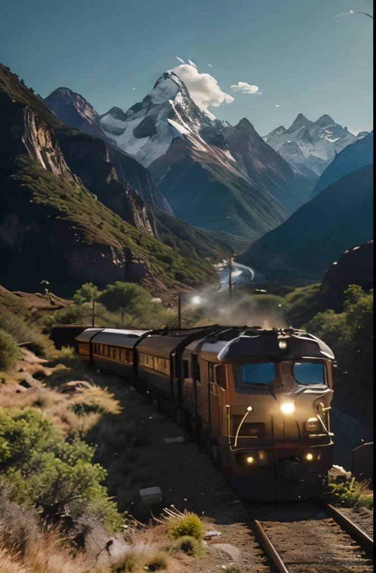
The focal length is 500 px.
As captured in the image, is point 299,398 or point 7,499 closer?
point 7,499

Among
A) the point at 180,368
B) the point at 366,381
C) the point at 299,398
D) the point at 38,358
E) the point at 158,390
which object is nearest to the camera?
the point at 299,398

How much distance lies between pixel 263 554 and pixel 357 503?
3923mm

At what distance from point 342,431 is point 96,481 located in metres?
35.6

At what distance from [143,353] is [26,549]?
1885 centimetres

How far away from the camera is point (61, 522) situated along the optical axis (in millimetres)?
10711

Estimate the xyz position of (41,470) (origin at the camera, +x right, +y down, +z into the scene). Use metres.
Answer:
(-3.48, 4.39, 11.95)

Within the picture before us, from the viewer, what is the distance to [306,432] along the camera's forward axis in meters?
13.2

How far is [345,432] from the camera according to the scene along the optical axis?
43.3 m

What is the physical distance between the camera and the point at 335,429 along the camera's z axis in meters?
43.1

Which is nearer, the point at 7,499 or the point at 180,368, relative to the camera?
the point at 7,499

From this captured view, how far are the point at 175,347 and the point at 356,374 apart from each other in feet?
118

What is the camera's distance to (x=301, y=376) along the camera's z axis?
13562 millimetres

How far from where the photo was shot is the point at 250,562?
9836mm

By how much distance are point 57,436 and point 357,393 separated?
43167mm

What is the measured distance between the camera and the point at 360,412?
49312 millimetres

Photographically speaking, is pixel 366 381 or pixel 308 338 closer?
pixel 308 338

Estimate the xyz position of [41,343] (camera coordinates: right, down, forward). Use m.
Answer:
(-14.04, 5.45, 48.16)

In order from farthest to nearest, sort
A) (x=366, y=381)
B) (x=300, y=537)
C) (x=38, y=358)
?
(x=366, y=381)
(x=38, y=358)
(x=300, y=537)

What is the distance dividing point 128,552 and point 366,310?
154 ft

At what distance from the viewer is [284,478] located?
42.9 ft

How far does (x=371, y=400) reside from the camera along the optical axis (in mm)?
50375

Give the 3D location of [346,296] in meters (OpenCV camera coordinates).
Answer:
(24.87, 1.54, 79.00)
